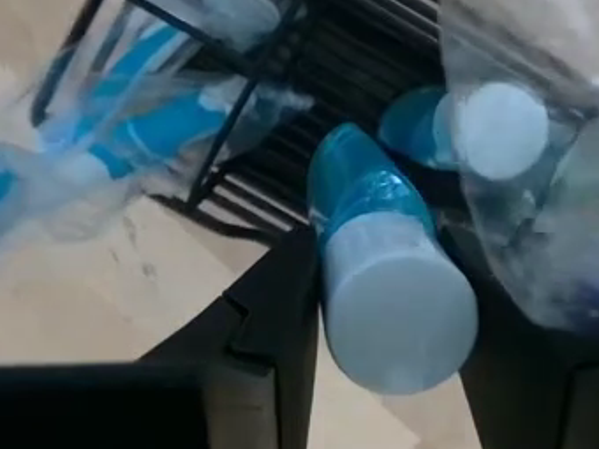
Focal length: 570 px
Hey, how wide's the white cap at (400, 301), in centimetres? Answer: About 2.1 cm, judging by the image.
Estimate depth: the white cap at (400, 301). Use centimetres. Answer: Looks like 7.9 cm.
